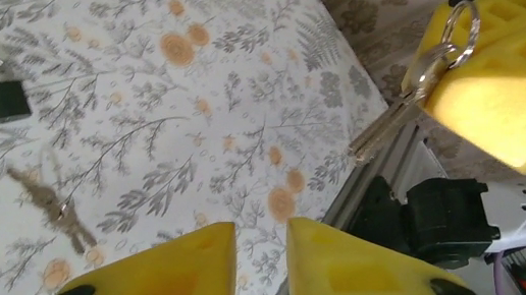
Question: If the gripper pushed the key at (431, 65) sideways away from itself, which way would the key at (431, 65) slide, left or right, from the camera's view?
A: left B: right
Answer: B

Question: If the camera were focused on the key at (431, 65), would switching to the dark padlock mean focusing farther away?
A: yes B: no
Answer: A

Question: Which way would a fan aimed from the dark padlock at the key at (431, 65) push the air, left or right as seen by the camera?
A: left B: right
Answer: B

